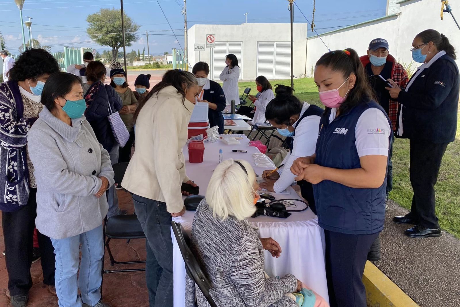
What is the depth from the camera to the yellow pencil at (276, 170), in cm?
232.4
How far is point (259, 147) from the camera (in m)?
3.521
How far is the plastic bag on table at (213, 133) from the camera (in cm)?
379.5
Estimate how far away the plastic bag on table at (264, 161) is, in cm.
292.4
